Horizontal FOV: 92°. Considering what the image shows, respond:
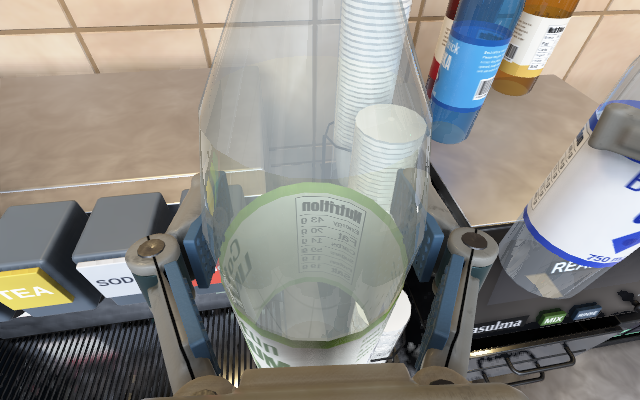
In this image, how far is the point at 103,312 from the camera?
0.627m

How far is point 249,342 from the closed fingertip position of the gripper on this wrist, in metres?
0.067

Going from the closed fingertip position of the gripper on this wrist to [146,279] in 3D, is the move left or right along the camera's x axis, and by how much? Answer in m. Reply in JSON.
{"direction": "left", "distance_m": 0.048}

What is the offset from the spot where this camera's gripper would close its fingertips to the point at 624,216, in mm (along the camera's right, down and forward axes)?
(203, 10, 68)

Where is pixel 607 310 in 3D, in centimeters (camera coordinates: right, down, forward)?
(50.6, 19.5, 54.8)

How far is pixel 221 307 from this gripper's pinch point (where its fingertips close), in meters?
0.642

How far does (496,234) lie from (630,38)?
0.835 m

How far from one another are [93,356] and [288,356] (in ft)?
2.278

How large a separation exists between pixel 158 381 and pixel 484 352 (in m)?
0.584

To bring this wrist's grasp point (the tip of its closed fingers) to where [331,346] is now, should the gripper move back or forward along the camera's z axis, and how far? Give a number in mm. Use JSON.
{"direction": "back", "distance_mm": 29}

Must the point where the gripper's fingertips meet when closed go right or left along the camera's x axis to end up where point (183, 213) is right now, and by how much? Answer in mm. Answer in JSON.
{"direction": "left", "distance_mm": 45}

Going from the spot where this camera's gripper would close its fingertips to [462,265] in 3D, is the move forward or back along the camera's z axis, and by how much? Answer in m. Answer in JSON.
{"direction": "back", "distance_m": 0.044}

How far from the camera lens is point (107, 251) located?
302 millimetres

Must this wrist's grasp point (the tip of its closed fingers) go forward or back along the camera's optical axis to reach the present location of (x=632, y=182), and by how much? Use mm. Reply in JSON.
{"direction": "forward", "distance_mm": 55}

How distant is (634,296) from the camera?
0.537m

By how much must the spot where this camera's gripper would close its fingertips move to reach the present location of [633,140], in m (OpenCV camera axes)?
(0.176, -0.034, 0.035)

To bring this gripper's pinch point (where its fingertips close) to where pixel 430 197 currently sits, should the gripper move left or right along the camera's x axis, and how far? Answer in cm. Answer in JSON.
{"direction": "right", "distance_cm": 4.5}

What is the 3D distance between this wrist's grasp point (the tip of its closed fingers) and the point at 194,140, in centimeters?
39.2

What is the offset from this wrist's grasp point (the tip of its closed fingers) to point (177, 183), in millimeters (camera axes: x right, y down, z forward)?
(-182, -22, 268)

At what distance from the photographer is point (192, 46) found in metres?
0.646
